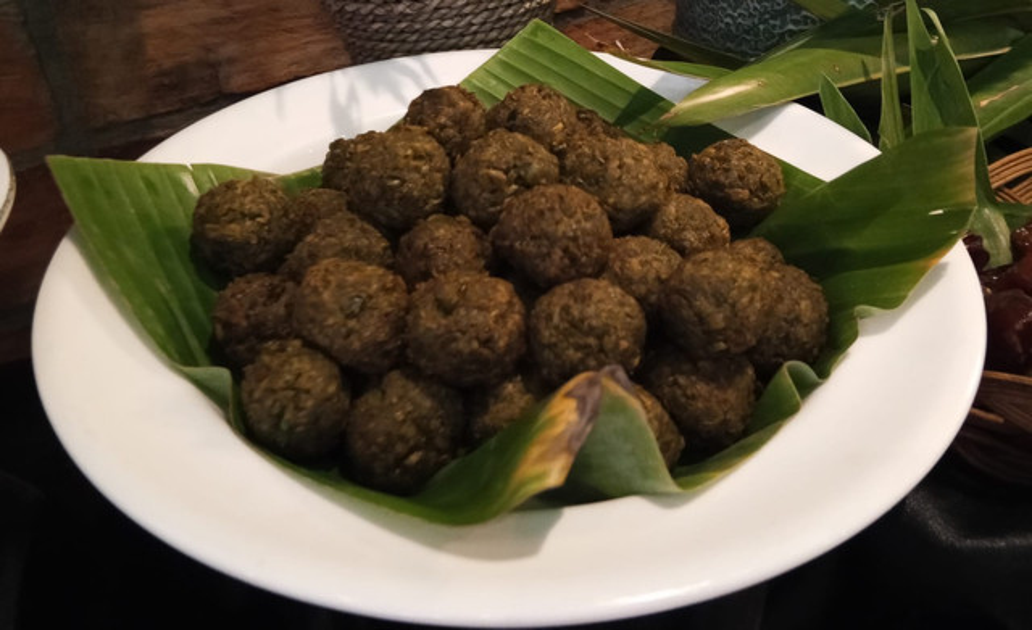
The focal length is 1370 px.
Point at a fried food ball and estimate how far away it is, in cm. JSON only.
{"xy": [402, 432], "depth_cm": 41.4}
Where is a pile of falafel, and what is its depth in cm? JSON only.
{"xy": [500, 284], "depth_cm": 42.4}
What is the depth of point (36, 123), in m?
0.598
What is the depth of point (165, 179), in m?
0.479
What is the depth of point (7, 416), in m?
0.579
